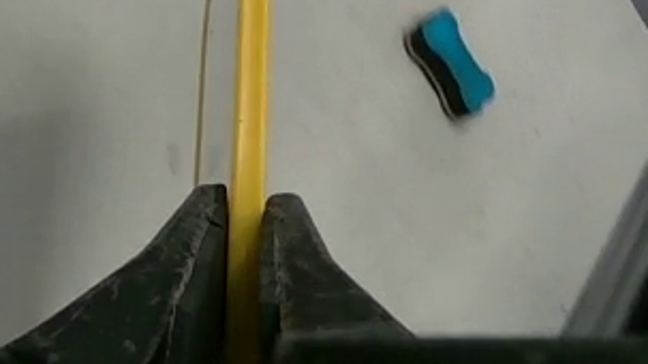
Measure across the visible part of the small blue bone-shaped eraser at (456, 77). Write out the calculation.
Real span ≈ 7.2 cm
Edges: (423, 20), (477, 113)
Span in the image = sqrt((477 - 423)^2 + (113 - 20)^2) = 108 px
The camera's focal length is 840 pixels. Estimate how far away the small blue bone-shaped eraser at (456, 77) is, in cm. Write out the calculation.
Distance from the camera = focal length * real span / span in the image = 840 * 7.2 / 108 = 56.0 cm
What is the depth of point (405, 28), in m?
0.570
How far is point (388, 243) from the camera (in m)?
0.508
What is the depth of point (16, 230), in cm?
37.1
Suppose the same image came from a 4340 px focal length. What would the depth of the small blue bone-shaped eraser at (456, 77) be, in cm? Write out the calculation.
Distance from the camera = focal length * real span / span in the image = 4340 * 7.2 / 108 = 289.3 cm
